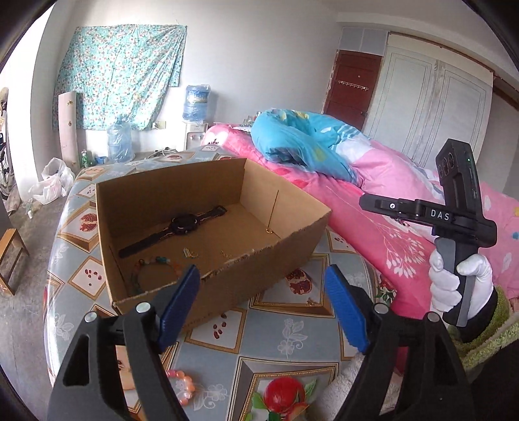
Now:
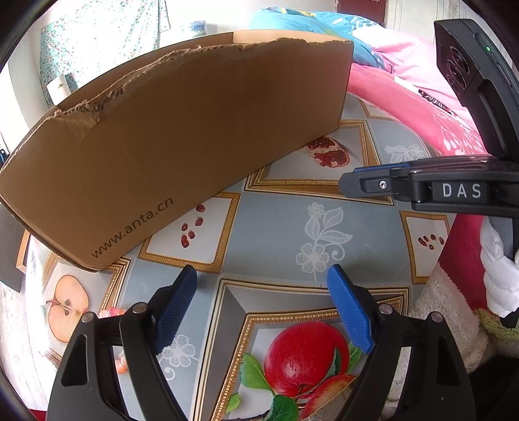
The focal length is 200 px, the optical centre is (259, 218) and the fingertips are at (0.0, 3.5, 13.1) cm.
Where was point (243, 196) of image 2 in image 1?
[248, 311]
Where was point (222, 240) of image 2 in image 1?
[239, 336]
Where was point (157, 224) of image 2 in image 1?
[197, 323]
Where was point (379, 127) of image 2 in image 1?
[336, 260]
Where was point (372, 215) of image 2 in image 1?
[321, 324]
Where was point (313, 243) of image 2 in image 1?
[286, 340]
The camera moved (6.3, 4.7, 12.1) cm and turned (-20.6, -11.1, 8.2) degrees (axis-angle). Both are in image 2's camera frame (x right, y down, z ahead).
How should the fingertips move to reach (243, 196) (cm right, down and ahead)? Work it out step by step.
Same point in image 1: (248, 311)
Lens distortion: small
Without the rotation = (248, 311) rotated by (20.6, 11.1, -8.2) degrees = (294, 232)
Disparity in x = 294 - 243 = 51 px
Pixels from centre = 294 - 259 = 35 px
Depth = (focal length × move right - pixels from centre × move ahead) / disparity = (200 × 6.3 - 35 × 12.1) / 51 = (1260 - 423.5) / 51 = 836.5 / 51 = 16.4 cm
Right of the camera = (x - centre x) × depth / focal length = (243 - 259) × 16.4 / 200 = -1.3 cm
Down from the camera = (y - centre y) × depth / focal length = (196 - 218) × 16.4 / 200 = -1.8 cm
Offset = (right, down, depth) - fingertips = (-1.3, -1.8, 16.4) - (0.0, 3.5, 13.1) = (-1.3, -5.3, 3.3) cm
Between the fingers? no
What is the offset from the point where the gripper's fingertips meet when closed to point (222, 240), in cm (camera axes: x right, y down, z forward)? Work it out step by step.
Same point in image 1: (239, 336)
Lens distortion: noticeable, but triangulation still works here
Without the rotation = (239, 336) rotated by (20.6, 11.1, -8.2) degrees = (288, 252)
Disparity in x = 288 - 222 = 66 px
Pixels from centre = 288 - 259 = 29 px
Depth = (focal length × move right - pixels from centre × move ahead) / disparity = (200 × 6.3 - 29 × 12.1) / 66 = (1260 - 350.9) / 66 = 909.1 / 66 = 13.8 cm
Right of the camera = (x - centre x) × depth / focal length = (222 - 259) × 13.8 / 200 = -2.6 cm
Down from the camera = (y - centre y) × depth / focal length = (240 - 218) × 13.8 / 200 = 1.5 cm
Offset = (right, down, depth) - fingertips = (-2.6, 1.5, 13.8) - (0.0, 3.5, 13.1) = (-2.6, -2.0, 0.7) cm
Between the fingers? maybe
